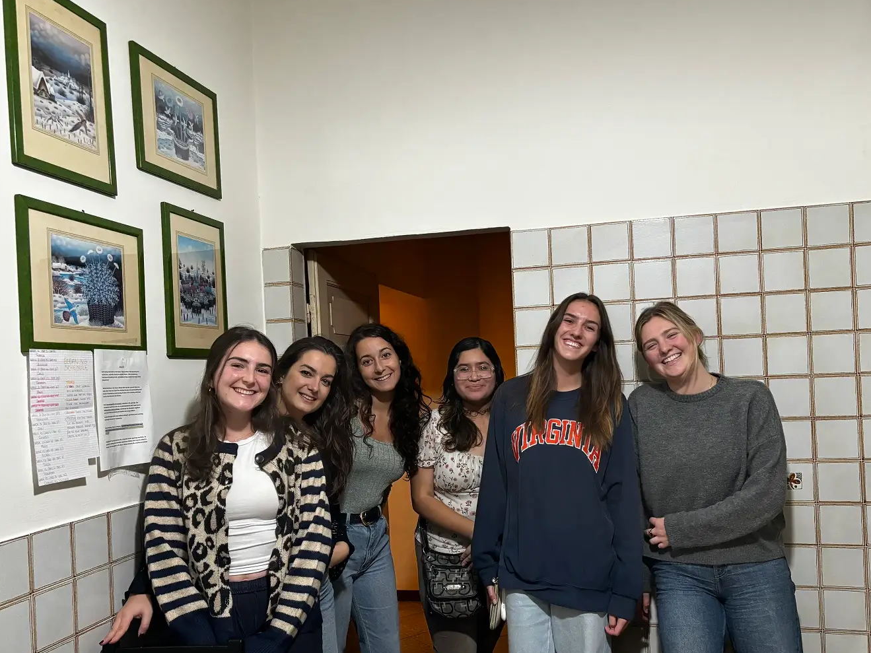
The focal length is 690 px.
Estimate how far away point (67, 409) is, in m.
1.609
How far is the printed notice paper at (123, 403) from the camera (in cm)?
181.2
